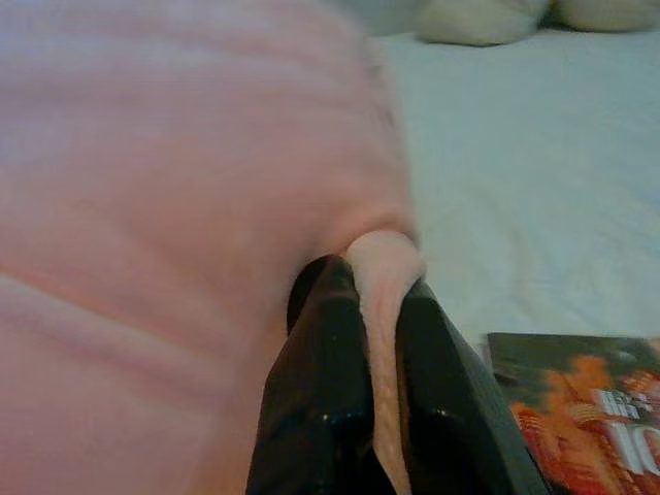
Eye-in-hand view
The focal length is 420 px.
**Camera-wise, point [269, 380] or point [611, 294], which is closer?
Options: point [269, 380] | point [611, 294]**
point [269, 380]

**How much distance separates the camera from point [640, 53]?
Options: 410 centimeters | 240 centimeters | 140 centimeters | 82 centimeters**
82 centimeters

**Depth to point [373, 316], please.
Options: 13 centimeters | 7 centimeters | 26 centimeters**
7 centimeters

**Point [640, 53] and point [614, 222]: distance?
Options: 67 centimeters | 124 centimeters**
67 centimeters

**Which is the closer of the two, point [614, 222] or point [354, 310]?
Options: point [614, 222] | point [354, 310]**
point [354, 310]

